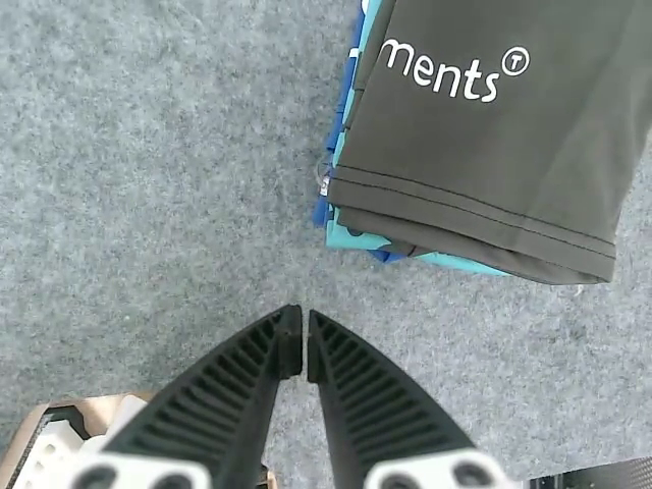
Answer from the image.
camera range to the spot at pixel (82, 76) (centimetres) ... 23
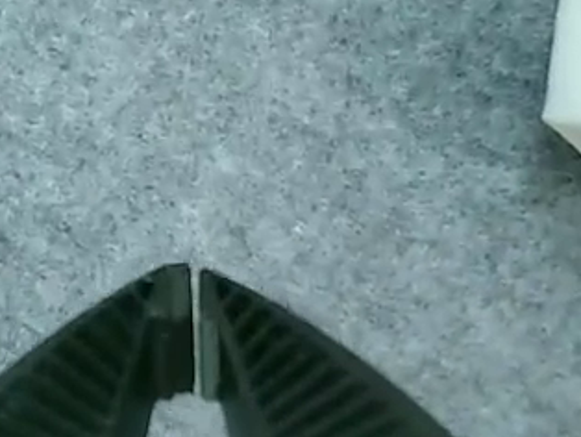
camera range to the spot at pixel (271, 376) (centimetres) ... 11
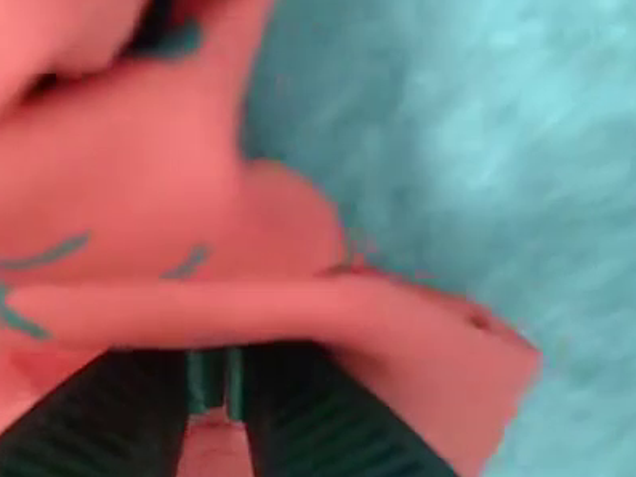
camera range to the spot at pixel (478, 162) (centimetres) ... 11
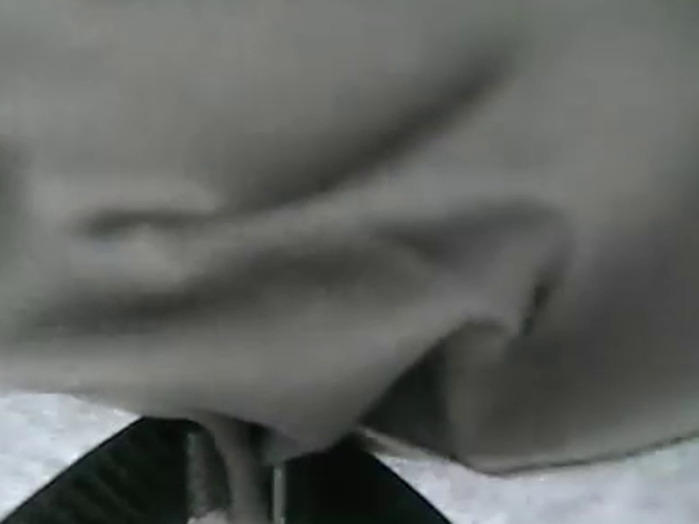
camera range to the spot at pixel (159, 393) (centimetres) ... 11
